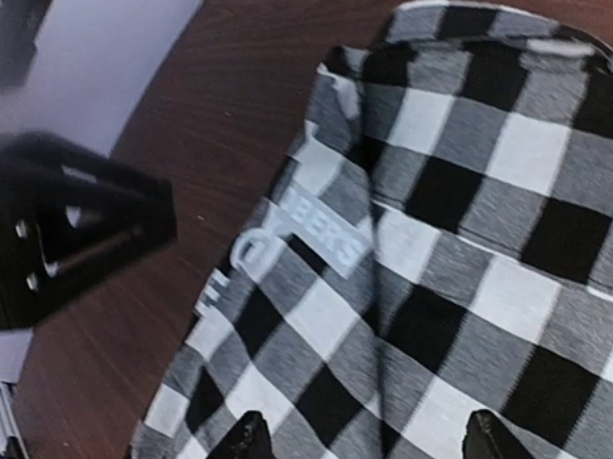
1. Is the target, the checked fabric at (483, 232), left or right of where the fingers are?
Right
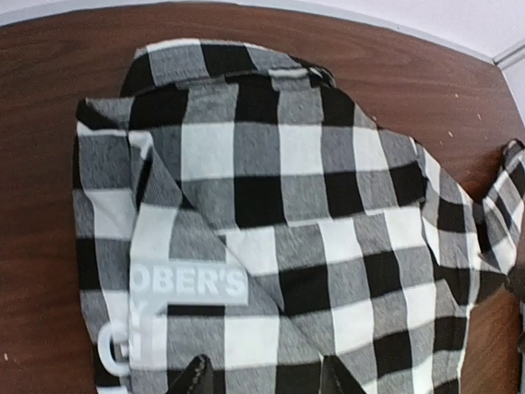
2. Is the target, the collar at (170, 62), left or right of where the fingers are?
Left
